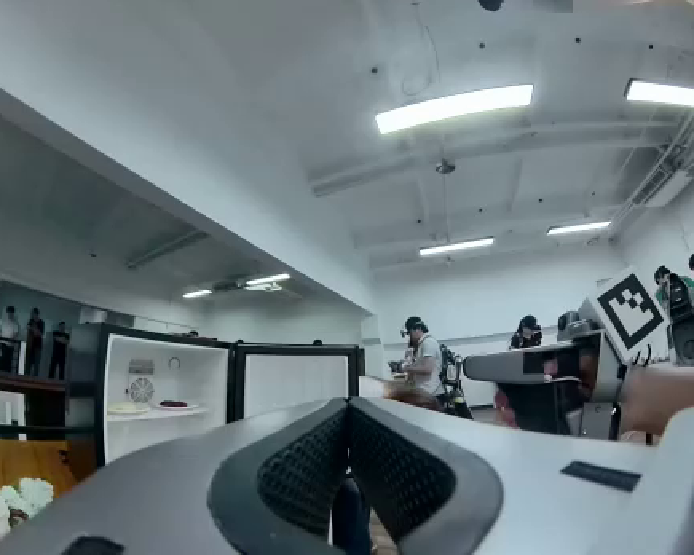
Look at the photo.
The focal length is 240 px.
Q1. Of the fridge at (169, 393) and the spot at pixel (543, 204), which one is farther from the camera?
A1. The spot at pixel (543, 204), I'd say.

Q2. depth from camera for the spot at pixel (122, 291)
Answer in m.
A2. 3.59 meters, roughly.

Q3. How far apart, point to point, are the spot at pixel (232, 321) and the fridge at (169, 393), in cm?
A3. Close to 520 centimeters.

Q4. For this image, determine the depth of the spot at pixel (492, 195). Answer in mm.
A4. 3512 millimeters, roughly.

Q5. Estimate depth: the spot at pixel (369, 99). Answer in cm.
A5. Somewhere near 224 centimeters.

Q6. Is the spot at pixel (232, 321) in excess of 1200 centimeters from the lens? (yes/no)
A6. No

